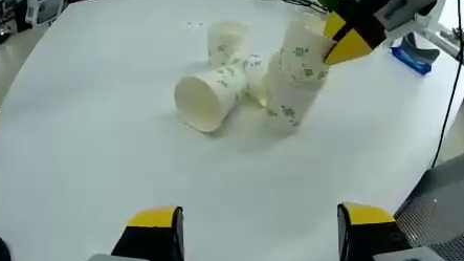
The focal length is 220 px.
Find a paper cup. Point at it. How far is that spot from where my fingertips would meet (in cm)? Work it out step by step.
Where the fingertips would meet: pixel (256, 189), depth ≈ 12.4 cm
Paper cup: pixel (205, 99), depth ≈ 25.6 cm
Forward = object depth − fingertip depth = 25.6 − 12.4 = 13.2 cm
Right of the fingertips ≈ -6.2 cm
Down from the fingertips ≈ -5.6 cm
Straight-line distance = √(forward² + right² + down²) = √(13.2² + (-6.2)² + (-5.6)²) = 15.6 cm
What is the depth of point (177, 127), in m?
0.27
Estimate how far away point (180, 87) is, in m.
0.26
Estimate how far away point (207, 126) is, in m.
0.27
